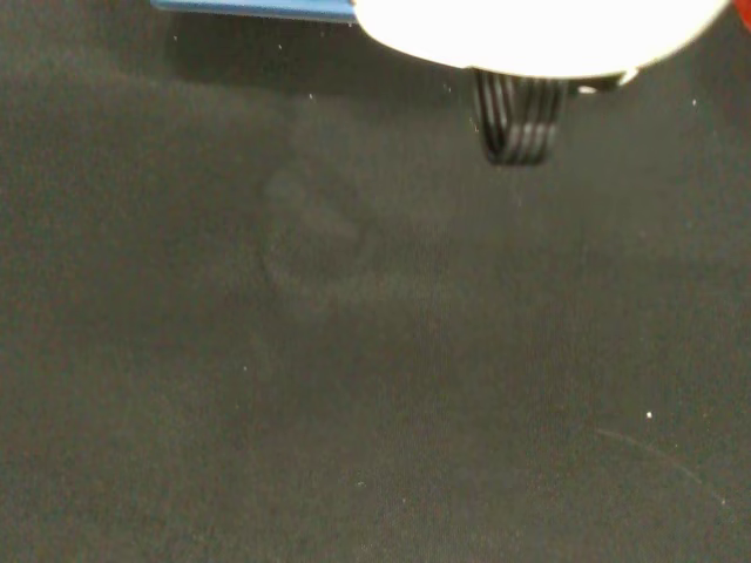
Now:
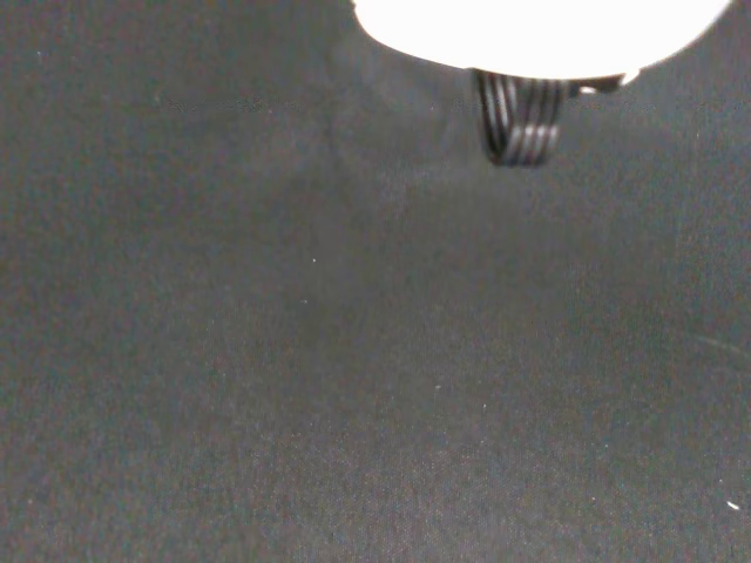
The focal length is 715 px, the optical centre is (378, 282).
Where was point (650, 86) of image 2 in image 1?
[541, 208]
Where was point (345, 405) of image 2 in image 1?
[274, 503]
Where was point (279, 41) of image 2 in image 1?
[215, 176]
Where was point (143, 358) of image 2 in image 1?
[85, 465]
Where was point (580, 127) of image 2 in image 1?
[481, 244]
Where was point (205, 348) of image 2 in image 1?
[143, 454]
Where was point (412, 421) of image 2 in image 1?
[337, 517]
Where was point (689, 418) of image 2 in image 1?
[592, 505]
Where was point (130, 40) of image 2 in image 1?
[82, 178]
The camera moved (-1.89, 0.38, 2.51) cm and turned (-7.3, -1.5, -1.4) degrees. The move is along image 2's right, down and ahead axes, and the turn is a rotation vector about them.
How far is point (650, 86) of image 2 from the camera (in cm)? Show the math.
Same point in image 1: (541, 208)
Lens distortion: small
Without the rotation = (541, 208) rotated by (7.3, 1.5, 1.4) degrees = (568, 118)
Shift in x = 568 - 650 = -82 px
Pixels from centre = 568 - 378 = 190 px
Depth = (focal length * move right - pixels from centre * move ahead) / shift = (715 * (-1.89) - 190 * 2.51) / (-82) = (-1351.35 - 476.9) / (-82) = -1828.25 / (-82) = 22.3 cm
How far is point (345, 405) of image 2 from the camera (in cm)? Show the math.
Same point in image 1: (274, 503)
Lens distortion: small
Without the rotation = (274, 503) rotated by (7.3, 1.5, 1.4) degrees = (292, 404)
Shift in x = 292 - 345 = -53 px
Pixels from centre = 292 - 378 = -86 px
Depth = (focal length * move right - pixels from centre * move ahead) / shift = (715 * (-1.89) - (-86) * 2.51) / (-53) = (-1351.35 - (-215.86)) / (-53) = -1135.49 / (-53) = 21.4 cm
